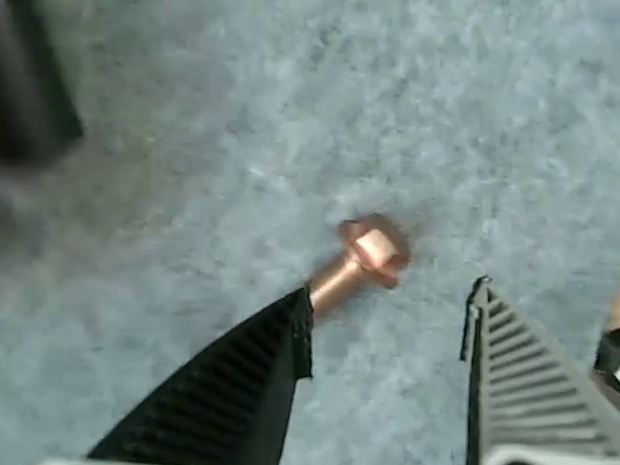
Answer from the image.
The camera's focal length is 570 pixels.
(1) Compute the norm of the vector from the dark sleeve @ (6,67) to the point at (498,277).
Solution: 12.7 centimetres.
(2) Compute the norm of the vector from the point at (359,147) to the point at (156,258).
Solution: 5.8 centimetres.
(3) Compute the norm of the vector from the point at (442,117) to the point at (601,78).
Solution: 4.0 centimetres.
